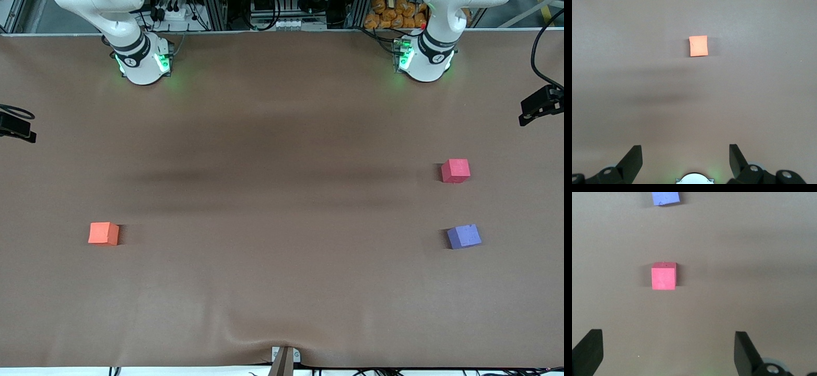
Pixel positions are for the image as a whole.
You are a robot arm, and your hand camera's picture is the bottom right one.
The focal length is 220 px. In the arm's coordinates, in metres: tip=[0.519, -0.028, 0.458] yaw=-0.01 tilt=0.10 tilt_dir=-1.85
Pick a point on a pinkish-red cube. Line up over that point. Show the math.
Pinkish-red cube: at (664, 276)
Where the gripper would land: (683, 251)
Error right in the image ≈ -0.050 m
Error up in the image ≈ -0.057 m
Image right, in the arm's axes = (cos(yaw), sin(yaw)) = (cos(-0.01), sin(-0.01)) = (1.000, -0.010)
Image up, in the arm's axes = (-sin(yaw), cos(yaw)) = (0.010, 1.000)
Move = error right × image right + error up × image up = -0.050 × (1.000, -0.010) + (-0.057) × (0.010, 1.000) = (-0.051, -0.057) m
New position = tip + move = (0.519, -0.028) + (-0.051, -0.057) = (0.468, -0.085) m
Distance to move = √((-0.051)² + (-0.057)²) = 0.076 m
Lined up before moving (within 0.02 m)? 0.076 ≥ 0.02, so no
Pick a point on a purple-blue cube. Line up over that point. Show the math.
Purple-blue cube: at (664, 192)
Where the gripper would land: (683, 251)
Error right in the image ≈ -0.041 m
Error up in the image ≈ 0.151 m
Image right, in the arm's axes = (cos(yaw), sin(yaw)) = (cos(-0.01), sin(-0.01)) = (1.000, -0.010)
Image up, in the arm's axes = (-sin(yaw), cos(yaw)) = (0.010, 1.000)
Move = error right × image right + error up × image up = -0.041 × (1.000, -0.010) + 0.151 × (0.010, 1.000) = (-0.039, 0.151) m
New position = tip + move = (0.519, -0.028) + (-0.039, 0.151) = (0.480, 0.123) m
Distance to move = √((-0.039)² + 0.151²) = 0.156 m
Lined up before moving (within 0.02 m)? 0.156 ≥ 0.02, so no
